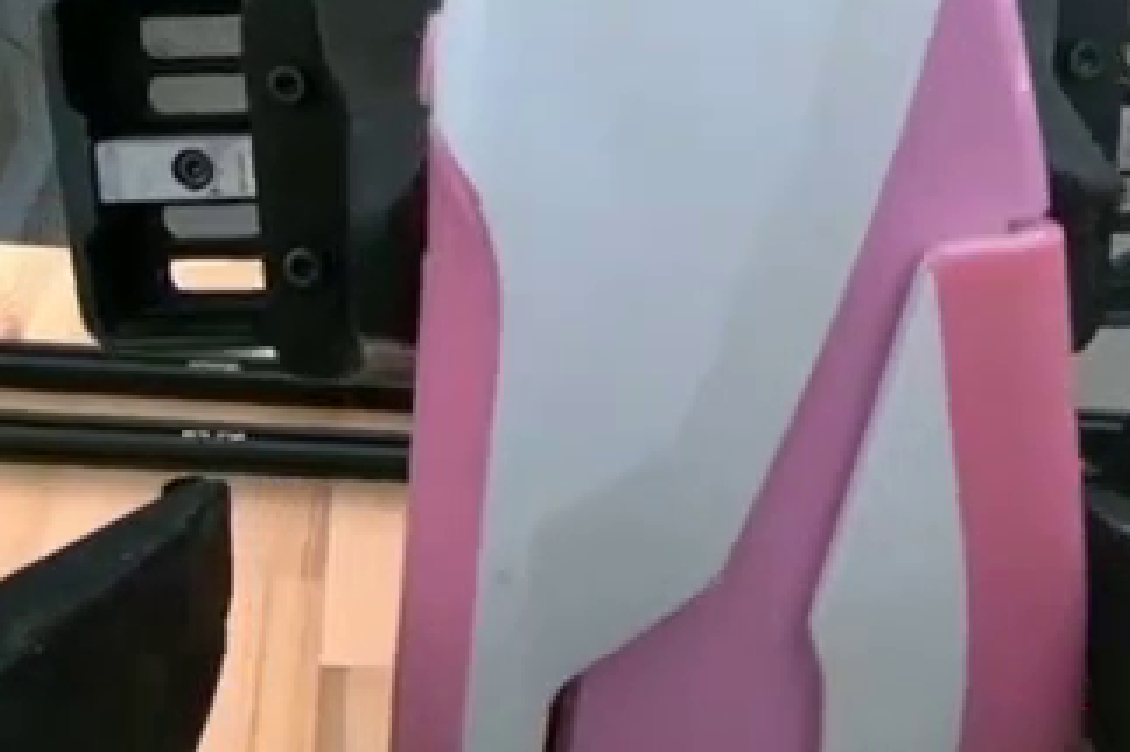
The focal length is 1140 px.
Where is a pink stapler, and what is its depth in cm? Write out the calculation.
Position in the image: (736, 704)
Edge pixels: (418, 396), (1068, 396)
Size in the image = 1068 - 418 = 650 px
Physical size ~ 5.0 cm
Distance = focal length * physical size / size in the image = 1140 * 5.0 / 650 = 8.8 cm
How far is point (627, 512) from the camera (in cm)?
8.5
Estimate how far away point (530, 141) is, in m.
0.080
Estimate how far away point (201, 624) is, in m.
0.097
